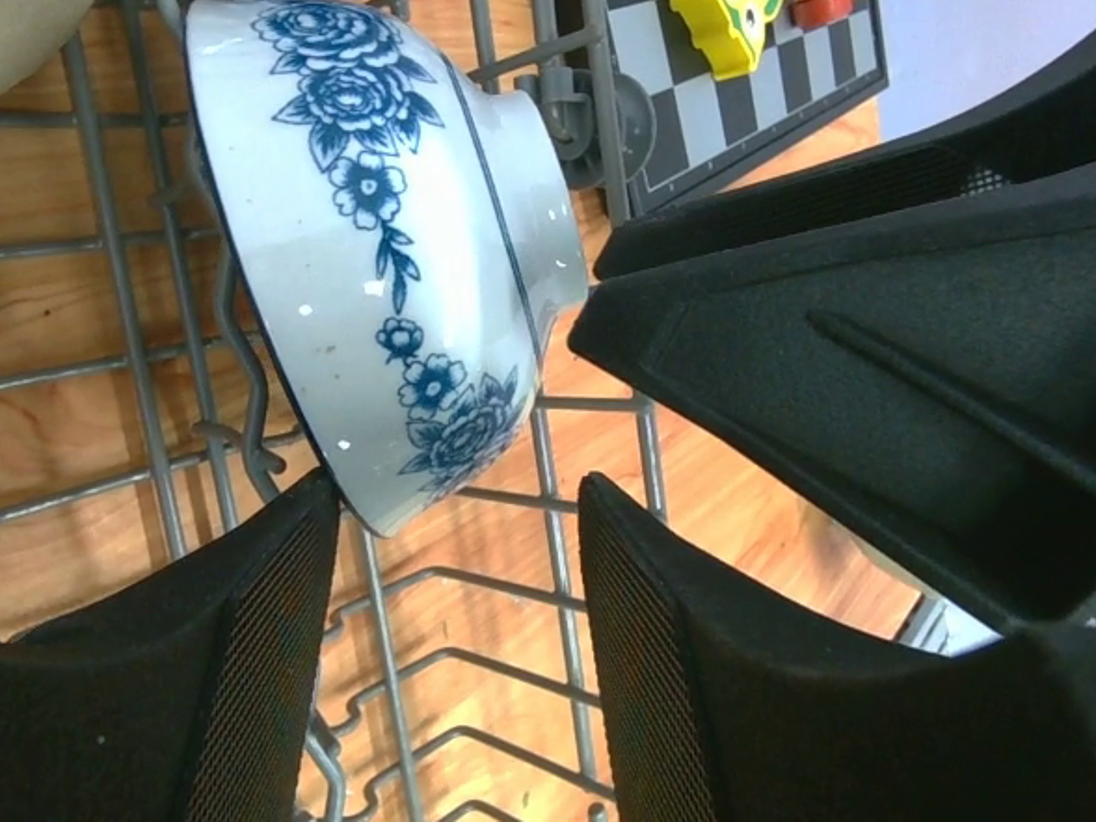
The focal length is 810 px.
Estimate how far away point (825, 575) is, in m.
0.512
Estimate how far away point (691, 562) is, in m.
0.098
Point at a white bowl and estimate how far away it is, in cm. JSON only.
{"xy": [376, 170], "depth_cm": 12.9}
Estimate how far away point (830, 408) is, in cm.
12.0
